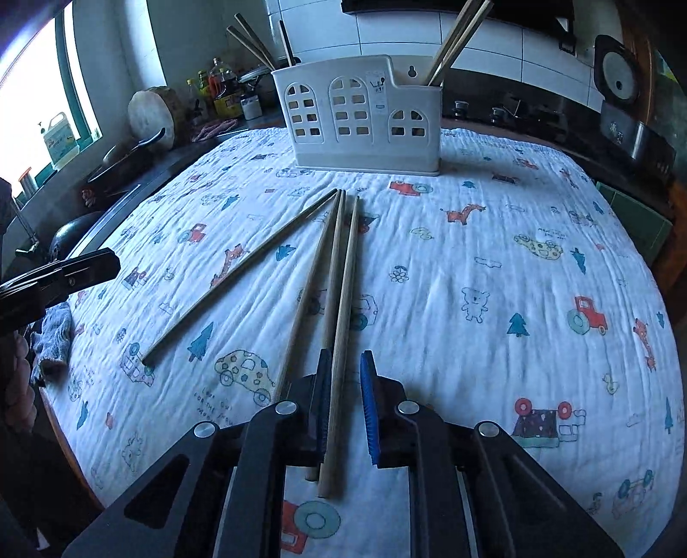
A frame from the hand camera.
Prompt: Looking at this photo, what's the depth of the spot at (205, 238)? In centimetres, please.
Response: 24.9 centimetres

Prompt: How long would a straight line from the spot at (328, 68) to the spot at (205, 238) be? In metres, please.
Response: 0.224 metres

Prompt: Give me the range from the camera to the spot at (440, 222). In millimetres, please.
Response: 211 millimetres

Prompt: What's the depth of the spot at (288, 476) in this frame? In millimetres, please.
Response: 106 millimetres

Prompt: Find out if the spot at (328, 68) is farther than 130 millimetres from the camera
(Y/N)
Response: Y

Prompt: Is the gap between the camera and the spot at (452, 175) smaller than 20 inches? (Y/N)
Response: Y

